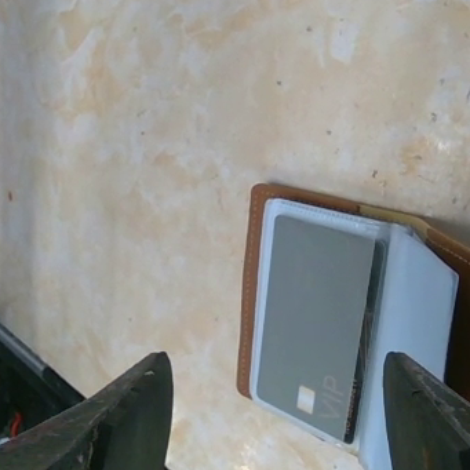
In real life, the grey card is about 8 cm long.
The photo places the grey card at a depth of 24 cm.
